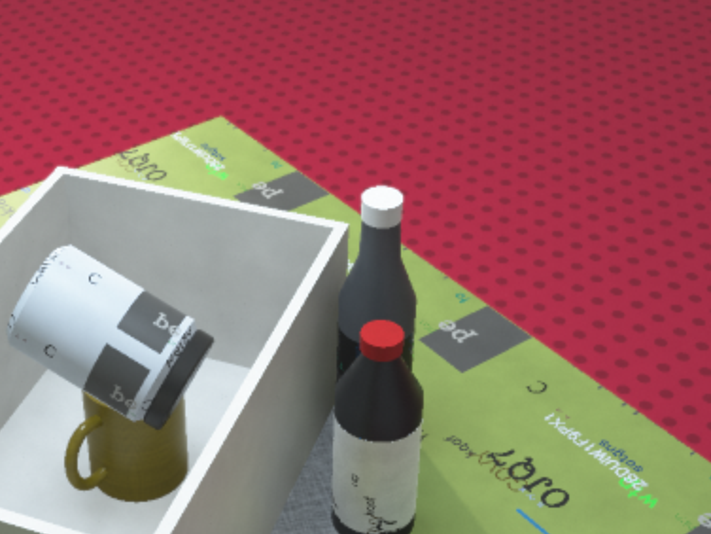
Operator: The bottle at (377, 442) — depth? In cm, please.
Robot: 99.0cm, roughly.
Operator: Does the camera see the jar at (108, 336) from a shorter distance than the spot at pixel (687, 326)? True or false?
Robot: True.
Operator: If I'm looking through this camera, how far away is the spot at pixel (551, 300)? In cm, please.
Robot: I'd estimate 285.3cm.
Operator: Please tell me the depth of the spot at pixel (86, 258) as seen from the camera. In cm, please.
Robot: 98.4cm.
Operator: What's the distance to the spot at pixel (297, 404) from the camera position? In cm, please.
Robot: It's about 106.2cm away.
Operator: Is the spot at pixel (106, 362) at a shallower depth than the spot at pixel (112, 184)? True or false?
Robot: True.
